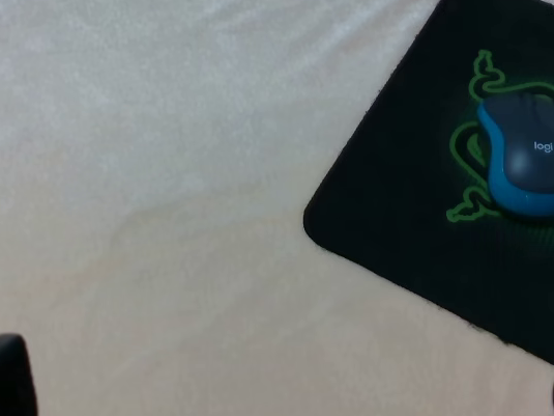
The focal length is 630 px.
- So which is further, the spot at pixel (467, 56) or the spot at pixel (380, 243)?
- The spot at pixel (467, 56).
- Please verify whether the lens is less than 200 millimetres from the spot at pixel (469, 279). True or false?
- False.
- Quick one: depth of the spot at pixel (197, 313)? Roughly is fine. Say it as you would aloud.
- Three hundred fifty-eight millimetres.
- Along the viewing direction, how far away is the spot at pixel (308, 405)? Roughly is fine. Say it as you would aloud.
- Three hundred thirty-three millimetres.
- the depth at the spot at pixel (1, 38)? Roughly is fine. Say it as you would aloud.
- Four hundred sixty-five millimetres.
